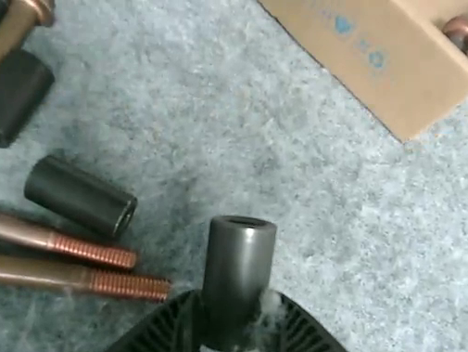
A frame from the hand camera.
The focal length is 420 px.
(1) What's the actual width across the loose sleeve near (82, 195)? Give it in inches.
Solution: Around 0.7 in, I'd say.
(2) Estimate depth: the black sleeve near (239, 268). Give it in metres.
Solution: Somewhere near 0.112 m.
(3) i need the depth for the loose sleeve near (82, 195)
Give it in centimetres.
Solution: The loose sleeve near (82, 195) sits about 14.0 cm away.
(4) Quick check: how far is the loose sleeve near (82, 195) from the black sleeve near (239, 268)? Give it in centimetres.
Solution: About 6.4 cm.
